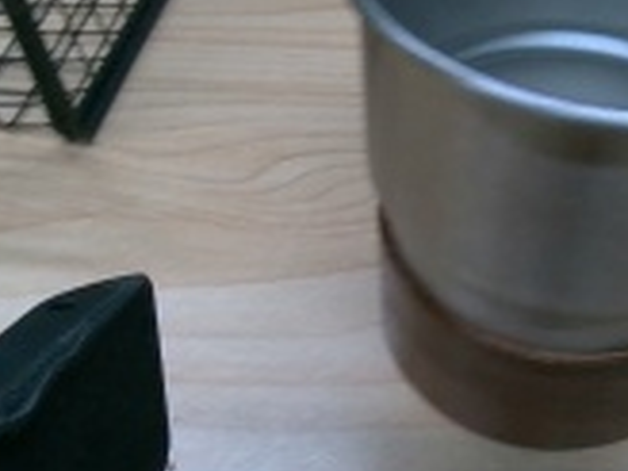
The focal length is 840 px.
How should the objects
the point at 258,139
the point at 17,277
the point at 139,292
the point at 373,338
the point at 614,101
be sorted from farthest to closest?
the point at 258,139 → the point at 17,277 → the point at 373,338 → the point at 614,101 → the point at 139,292

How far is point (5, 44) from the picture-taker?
252 mm

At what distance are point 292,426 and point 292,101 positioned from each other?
9.7 centimetres

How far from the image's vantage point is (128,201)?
0.207m

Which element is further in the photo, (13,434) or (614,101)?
(614,101)

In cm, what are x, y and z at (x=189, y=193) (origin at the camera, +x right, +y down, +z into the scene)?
(-2.9, -1.0, 20.7)

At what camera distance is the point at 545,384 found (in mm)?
136

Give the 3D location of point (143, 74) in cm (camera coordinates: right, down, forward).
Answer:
(-4.5, -4.3, 23.9)

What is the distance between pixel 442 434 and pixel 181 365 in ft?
0.181

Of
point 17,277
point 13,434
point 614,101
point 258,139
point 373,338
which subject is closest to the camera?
point 13,434

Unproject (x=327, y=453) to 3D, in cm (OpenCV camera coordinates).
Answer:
(0.3, 4.2, 15.7)

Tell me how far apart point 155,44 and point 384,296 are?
0.122 meters

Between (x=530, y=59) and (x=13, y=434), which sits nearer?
(x=13, y=434)

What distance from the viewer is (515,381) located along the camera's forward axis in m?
0.138

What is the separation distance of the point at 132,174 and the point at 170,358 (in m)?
0.056

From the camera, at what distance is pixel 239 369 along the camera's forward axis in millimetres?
172

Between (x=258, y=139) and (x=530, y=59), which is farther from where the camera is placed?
(x=258, y=139)

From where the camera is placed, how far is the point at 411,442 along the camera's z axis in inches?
6.18

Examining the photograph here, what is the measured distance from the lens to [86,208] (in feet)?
0.678

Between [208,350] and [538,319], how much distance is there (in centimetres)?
7.7

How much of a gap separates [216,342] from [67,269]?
0.041m

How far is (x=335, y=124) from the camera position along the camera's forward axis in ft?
0.718

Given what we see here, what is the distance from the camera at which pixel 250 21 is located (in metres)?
0.252
